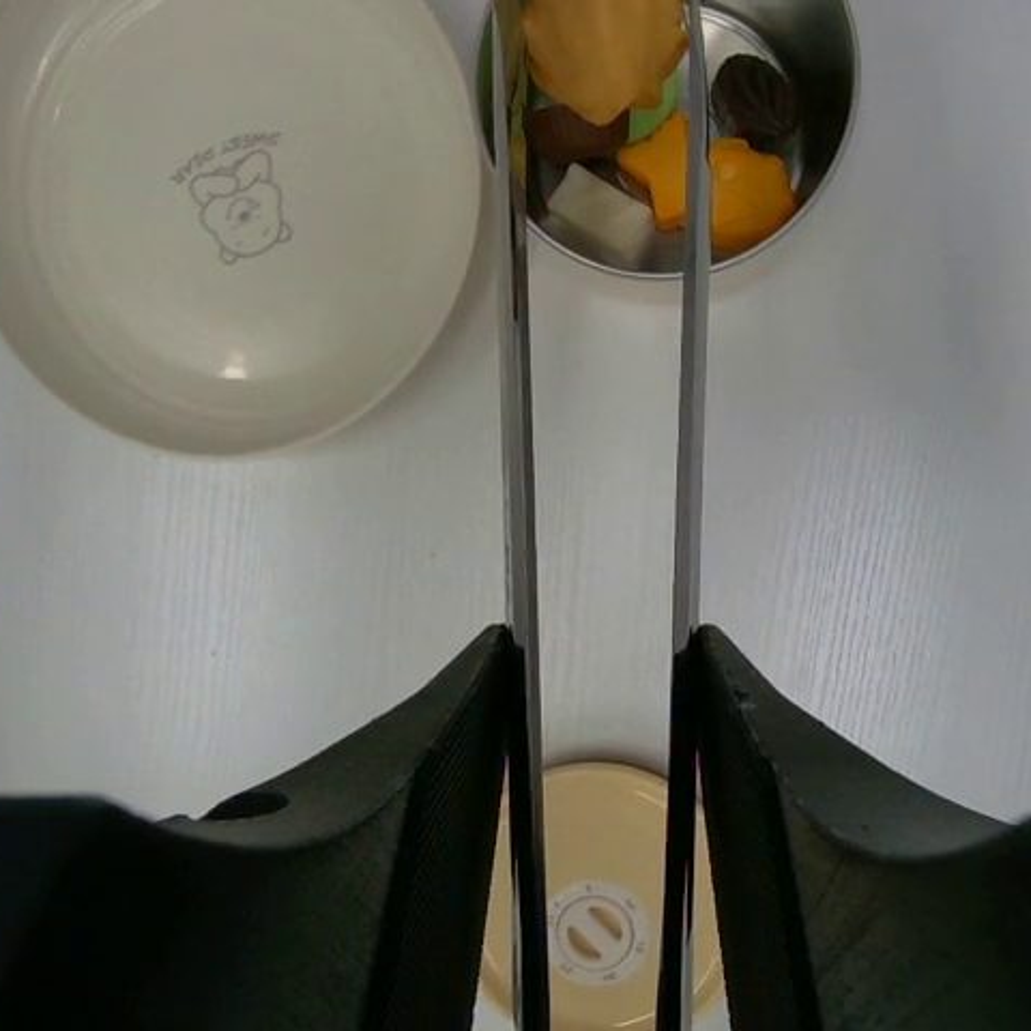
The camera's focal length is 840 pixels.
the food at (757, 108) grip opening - 3 centimeters
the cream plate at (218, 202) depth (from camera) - 32 centimeters
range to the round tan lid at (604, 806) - 33 centimeters
